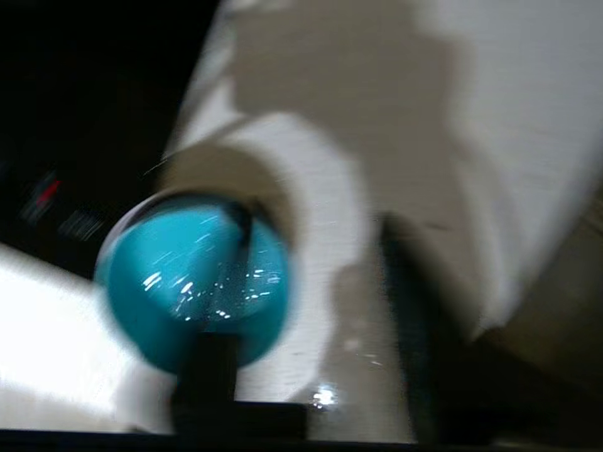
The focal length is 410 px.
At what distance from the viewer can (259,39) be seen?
10.61 inches

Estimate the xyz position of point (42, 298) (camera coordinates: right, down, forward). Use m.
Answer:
(-0.192, 0.054, 0.291)

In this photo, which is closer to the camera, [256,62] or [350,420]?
[256,62]

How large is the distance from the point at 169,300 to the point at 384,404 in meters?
0.205

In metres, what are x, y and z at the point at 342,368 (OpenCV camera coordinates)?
(0.034, 0.119, 0.340)

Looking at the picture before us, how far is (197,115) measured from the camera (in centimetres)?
27.4

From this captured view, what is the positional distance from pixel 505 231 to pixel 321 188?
0.508ft

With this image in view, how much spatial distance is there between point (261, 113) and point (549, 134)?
8.71 inches

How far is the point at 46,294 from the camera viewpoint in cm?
29.1

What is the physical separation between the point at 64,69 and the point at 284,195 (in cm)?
16.6

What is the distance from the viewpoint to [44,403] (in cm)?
31.2

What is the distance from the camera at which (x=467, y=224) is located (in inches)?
12.99

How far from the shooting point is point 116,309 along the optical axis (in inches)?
9.42

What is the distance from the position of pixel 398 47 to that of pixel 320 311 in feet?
0.666

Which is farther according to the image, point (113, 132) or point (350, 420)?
point (350, 420)

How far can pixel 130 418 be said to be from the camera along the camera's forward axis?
1.062ft

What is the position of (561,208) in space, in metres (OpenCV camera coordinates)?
(0.207, -0.014, 0.336)

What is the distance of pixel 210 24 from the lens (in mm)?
262

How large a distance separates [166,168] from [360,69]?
0.498 feet

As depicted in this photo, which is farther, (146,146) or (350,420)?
(350,420)

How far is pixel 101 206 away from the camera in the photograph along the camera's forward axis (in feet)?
0.910
